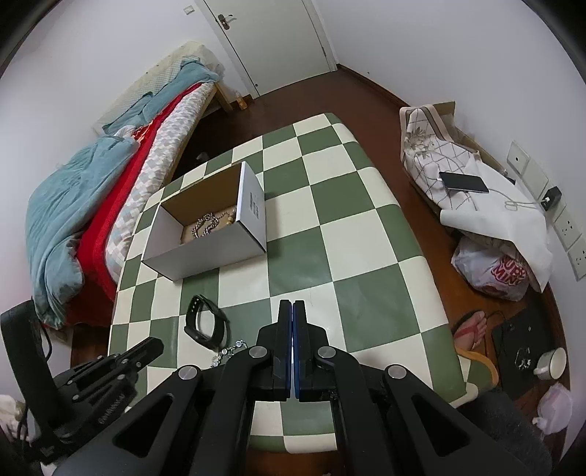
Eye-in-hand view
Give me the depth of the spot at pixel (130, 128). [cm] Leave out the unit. 143.4
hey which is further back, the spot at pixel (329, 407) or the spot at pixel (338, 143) spot at pixel (338, 143)
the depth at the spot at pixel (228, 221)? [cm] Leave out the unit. 34.2
